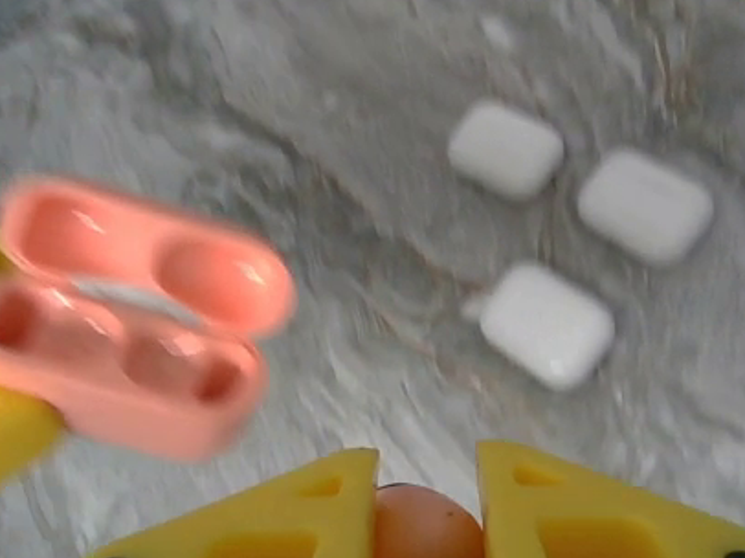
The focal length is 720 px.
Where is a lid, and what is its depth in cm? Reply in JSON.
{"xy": [100, 243], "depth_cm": 14.7}
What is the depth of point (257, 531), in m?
0.071
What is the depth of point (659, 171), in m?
0.344
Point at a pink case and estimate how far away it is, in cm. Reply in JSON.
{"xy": [125, 318], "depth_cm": 14.6}
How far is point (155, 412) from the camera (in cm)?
14.1
